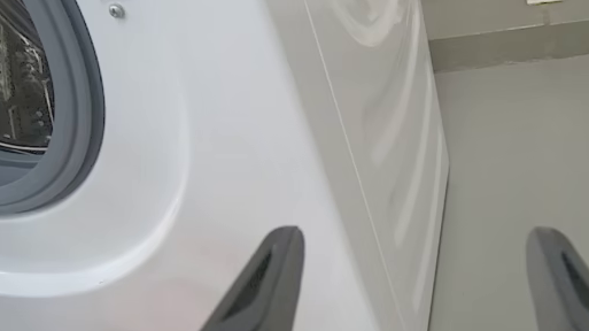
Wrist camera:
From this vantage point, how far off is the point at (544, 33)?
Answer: 82.0 cm.
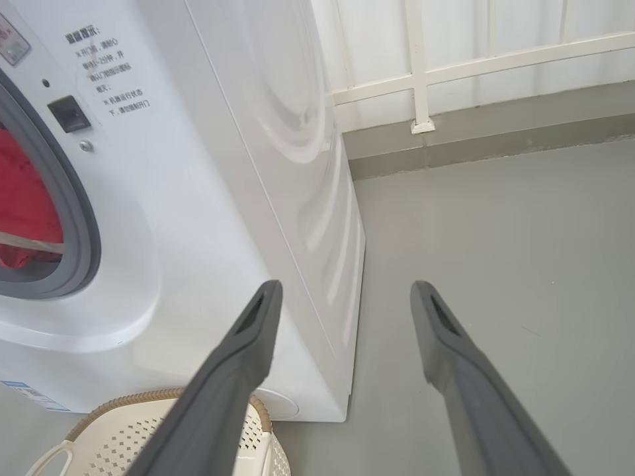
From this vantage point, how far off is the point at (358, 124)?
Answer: 90.5 cm.
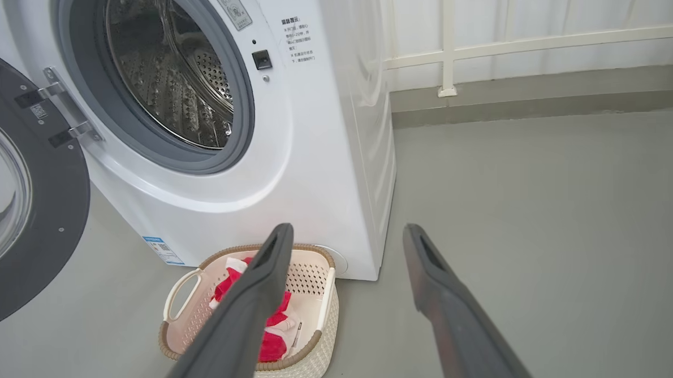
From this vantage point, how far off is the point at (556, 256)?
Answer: 48.3 cm.
